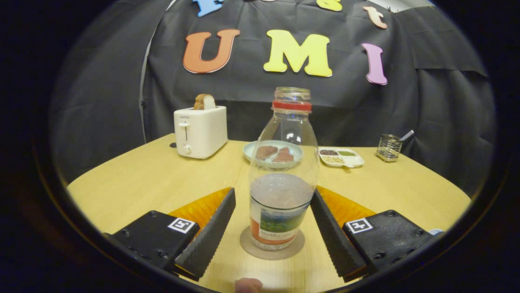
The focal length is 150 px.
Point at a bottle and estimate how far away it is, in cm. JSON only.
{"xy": [283, 161], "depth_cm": 10.4}
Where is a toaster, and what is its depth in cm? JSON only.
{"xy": [201, 124], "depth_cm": 40.1}
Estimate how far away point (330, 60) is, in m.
0.685
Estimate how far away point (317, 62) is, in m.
0.684
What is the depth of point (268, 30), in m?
0.650
